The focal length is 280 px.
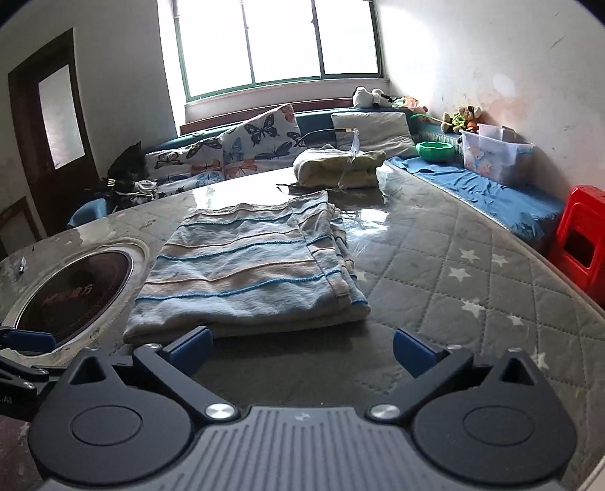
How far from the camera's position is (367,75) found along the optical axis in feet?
8.148

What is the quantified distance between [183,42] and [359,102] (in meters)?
1.875

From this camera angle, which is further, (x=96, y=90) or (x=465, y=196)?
(x=96, y=90)

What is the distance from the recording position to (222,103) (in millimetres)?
2292

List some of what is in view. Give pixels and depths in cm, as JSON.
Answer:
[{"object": "folded blue-striped towel", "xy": [245, 280], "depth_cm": 23.0}, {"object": "green bowl", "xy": [436, 150], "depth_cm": 155.2}]

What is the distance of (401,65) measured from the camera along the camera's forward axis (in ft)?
6.977

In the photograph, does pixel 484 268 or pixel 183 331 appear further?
pixel 484 268

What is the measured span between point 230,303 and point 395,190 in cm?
33.5

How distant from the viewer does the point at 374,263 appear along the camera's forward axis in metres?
0.273

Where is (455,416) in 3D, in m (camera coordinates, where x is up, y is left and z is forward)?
(-0.034, -0.034, 0.048)

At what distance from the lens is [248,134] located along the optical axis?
176.3 centimetres

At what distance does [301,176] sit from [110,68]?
7.277 ft

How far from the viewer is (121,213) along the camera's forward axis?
557 mm

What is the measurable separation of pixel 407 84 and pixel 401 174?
2403 millimetres

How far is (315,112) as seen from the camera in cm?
191.0

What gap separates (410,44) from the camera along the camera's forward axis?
1.844 m

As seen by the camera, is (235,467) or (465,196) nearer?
(235,467)

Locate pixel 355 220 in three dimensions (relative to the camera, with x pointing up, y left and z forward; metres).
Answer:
(0.052, -0.069, 0.355)
